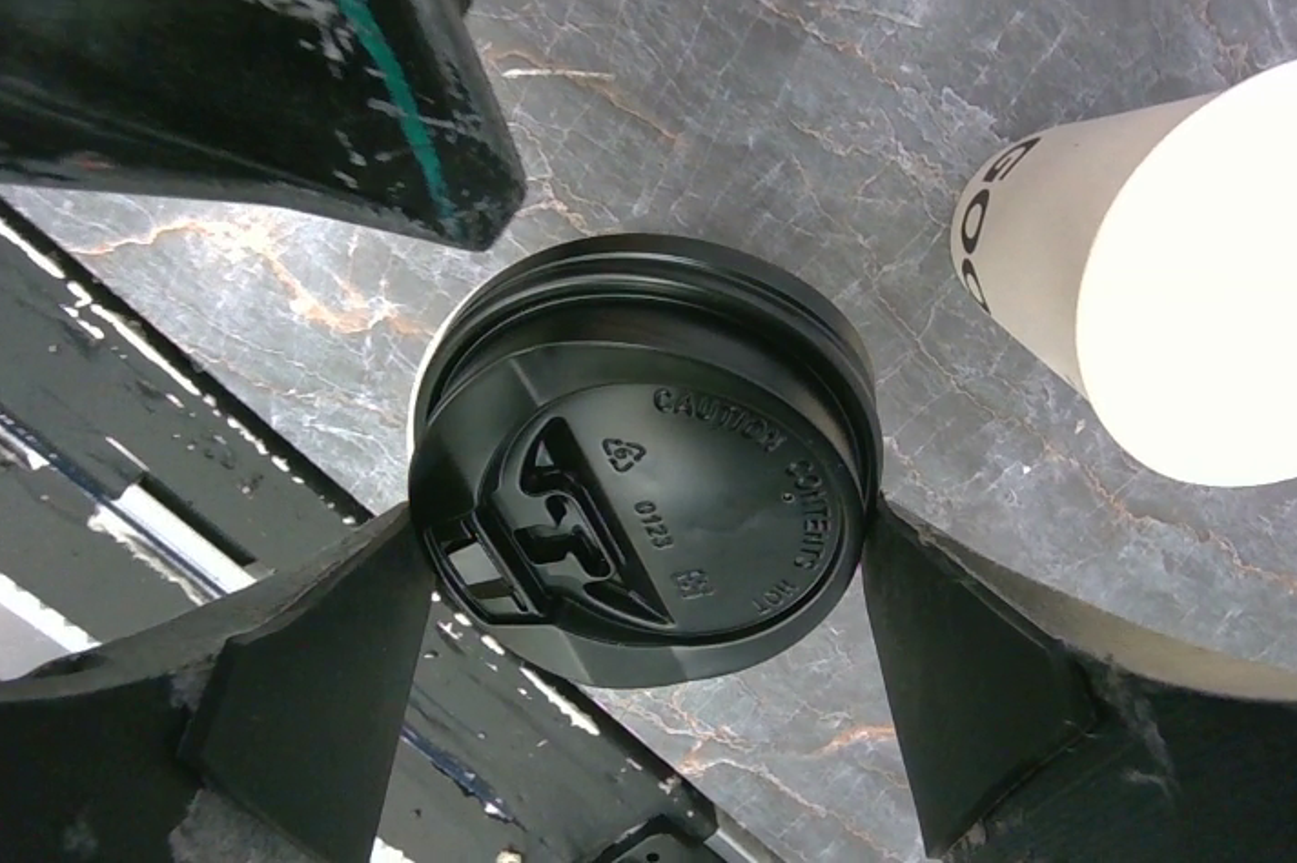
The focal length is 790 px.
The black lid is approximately 8.0 centimeters in width.
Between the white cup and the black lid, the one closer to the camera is the black lid.
